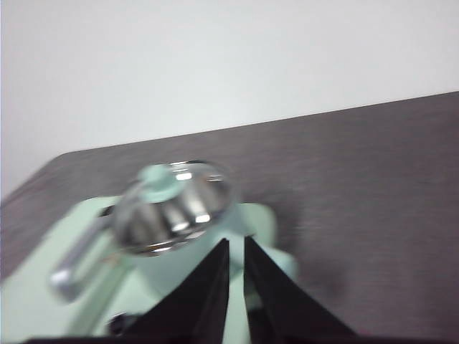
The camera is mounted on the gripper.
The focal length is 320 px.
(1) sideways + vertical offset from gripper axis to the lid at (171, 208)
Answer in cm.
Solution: To center the lid at (171, 208) on the tool axis, the gripper moves 7.5 cm to the left and 10.5 cm down.
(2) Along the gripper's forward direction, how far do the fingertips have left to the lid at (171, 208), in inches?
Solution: Depth-wise, along the approach, the lid at (171, 208) lies in front of the fingers by 9.2 in.
